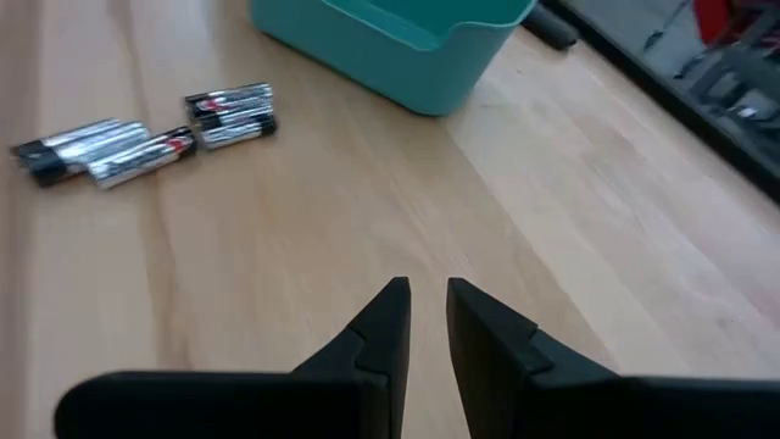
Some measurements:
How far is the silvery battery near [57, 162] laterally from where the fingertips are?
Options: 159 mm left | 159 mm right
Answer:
159 mm left
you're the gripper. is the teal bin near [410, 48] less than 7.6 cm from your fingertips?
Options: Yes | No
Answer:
No
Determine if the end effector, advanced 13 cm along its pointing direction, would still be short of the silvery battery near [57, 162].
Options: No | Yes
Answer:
No
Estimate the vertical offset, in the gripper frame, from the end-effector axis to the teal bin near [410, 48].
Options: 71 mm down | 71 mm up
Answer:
71 mm up
